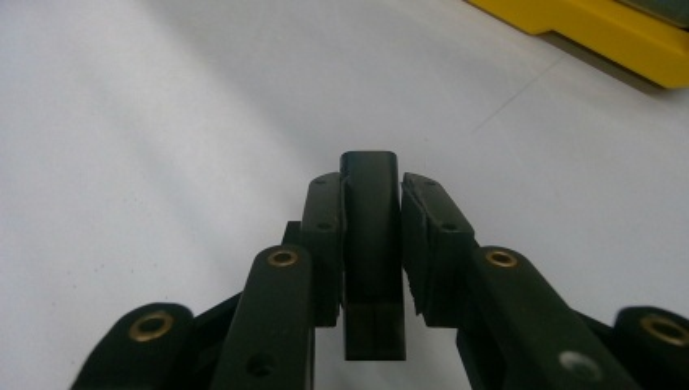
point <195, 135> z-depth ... 0.158 metres
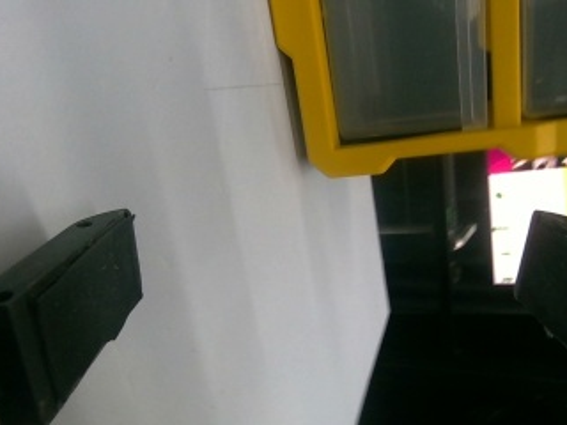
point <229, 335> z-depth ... 0.160 metres
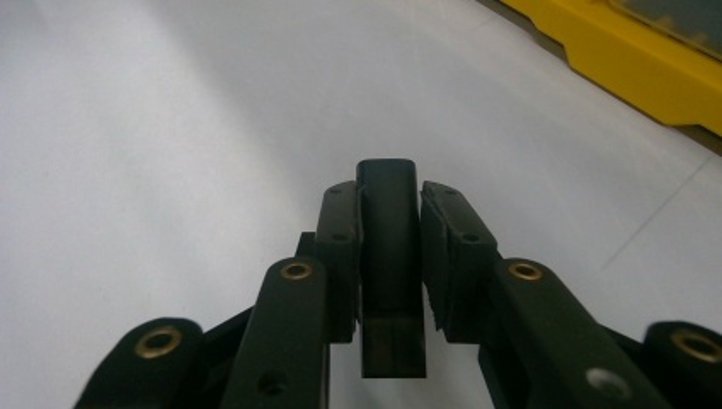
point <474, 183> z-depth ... 0.146 metres
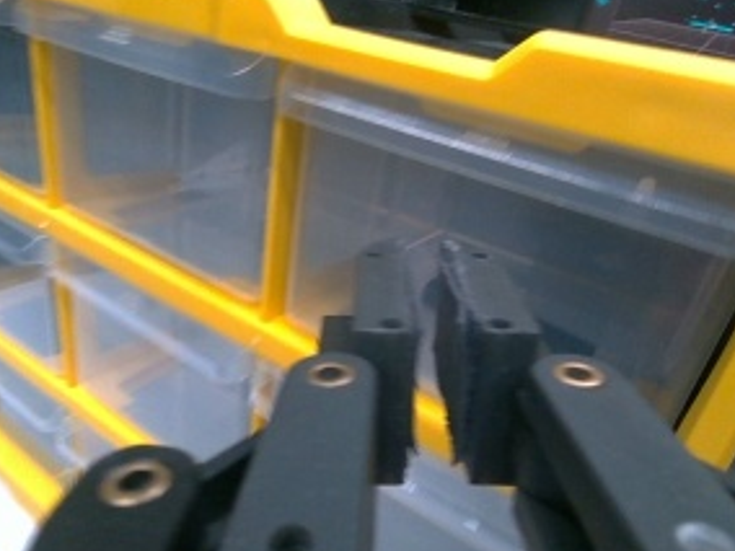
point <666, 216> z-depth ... 0.105 metres
